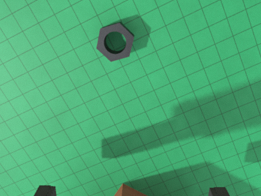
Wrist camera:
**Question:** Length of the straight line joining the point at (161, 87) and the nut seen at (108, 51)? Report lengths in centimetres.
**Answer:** The distance separating the point at (161, 87) and the nut seen at (108, 51) is roughly 3.4 cm.

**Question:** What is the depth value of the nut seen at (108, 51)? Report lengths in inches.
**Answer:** The nut seen at (108, 51) is at a depth of 4.9 in.

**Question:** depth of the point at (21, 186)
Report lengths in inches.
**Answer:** The estimated depth of the point at (21, 186) from the camera is 6.4 in.

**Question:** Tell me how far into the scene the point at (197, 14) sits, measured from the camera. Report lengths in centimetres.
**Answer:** Along the camera's viewing axis, the point at (197, 14) is 12.4 cm out.

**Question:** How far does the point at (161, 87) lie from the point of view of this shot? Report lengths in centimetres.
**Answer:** The point at (161, 87) lies at roughly 13.7 cm from the camera.

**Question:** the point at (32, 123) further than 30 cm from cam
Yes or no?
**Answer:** no

